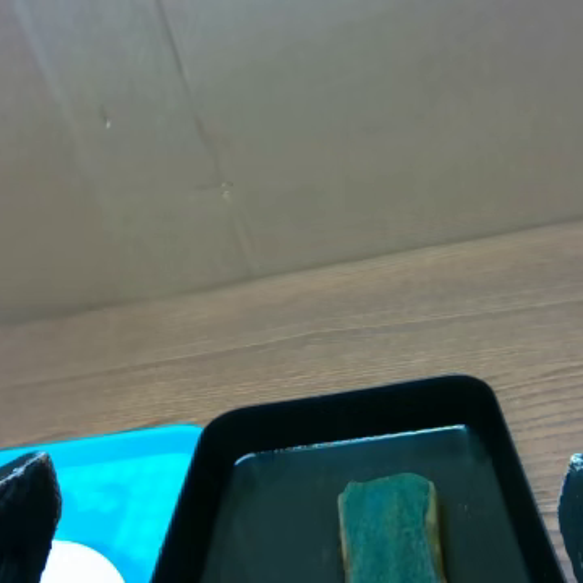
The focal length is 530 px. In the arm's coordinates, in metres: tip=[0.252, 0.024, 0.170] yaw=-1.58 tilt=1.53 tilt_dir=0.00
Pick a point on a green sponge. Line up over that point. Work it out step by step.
Green sponge: at (387, 504)
Where the gripper would land: below the image
Offset right in the image ≈ 0.005 m
Offset up in the image ≈ 0.128 m
Image right, in the arm's axes = (cos(yaw), sin(yaw)) = (cos(-1.58), sin(-1.58)) = (-0.009, -1.000)
Image up, in the arm's axes = (-sin(yaw), cos(yaw)) = (1.000, -0.009)
Move = offset right × image right + offset up × image up = 0.005 × (-0.009, -1.000) + 0.128 × (1.000, -0.009) = (0.128, -0.006) m
New position = tip + move = (0.252, 0.024) + (0.128, -0.006) = (0.380, 0.018) m
Distance to move = √(0.128² + (-0.006)²) = 0.128 m
Lined up to begin with (within 0.02 m)? 0.128 ≥ 0.02, so no
